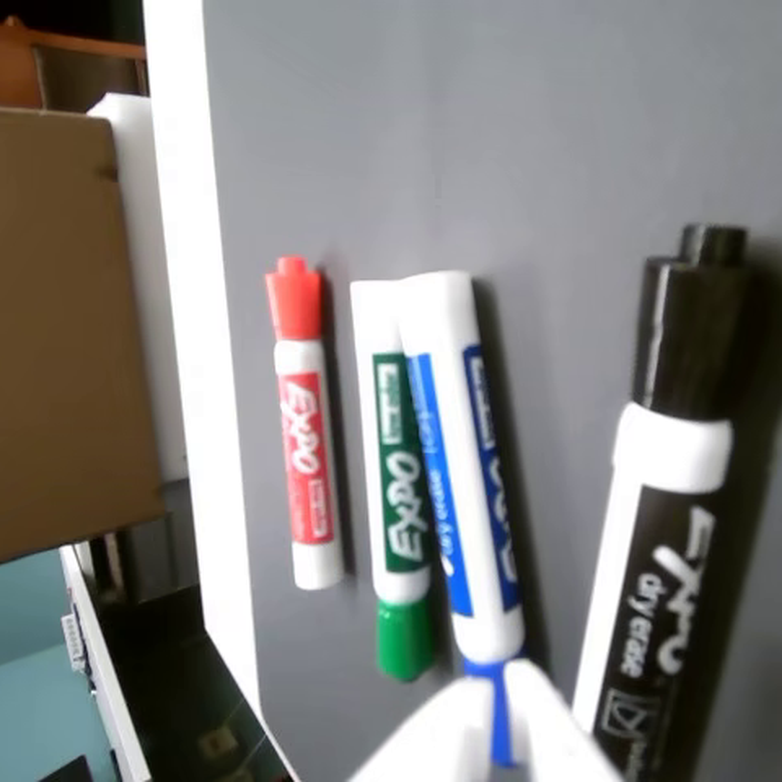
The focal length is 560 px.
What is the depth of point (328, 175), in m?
0.196
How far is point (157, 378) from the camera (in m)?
0.674
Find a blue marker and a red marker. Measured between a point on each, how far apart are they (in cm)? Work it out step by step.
Blue marker: at (468, 471), depth: about 13.4 cm
Red marker: at (305, 440), depth: about 21.1 cm
Gap in the image plane: about 6.0 cm
Depth gap = 21.1 - 13.4 = 7.7 cm
Total distance = sqrt(gap in the image plane^2 + depth gap^2) = sqrt(6.0^2 + 7.7^2) = 9.8 cm
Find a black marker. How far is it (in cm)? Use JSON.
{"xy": [672, 522], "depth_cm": 9.0}
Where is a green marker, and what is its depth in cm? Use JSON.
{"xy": [391, 505], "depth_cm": 16.3}
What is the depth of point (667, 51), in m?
0.096
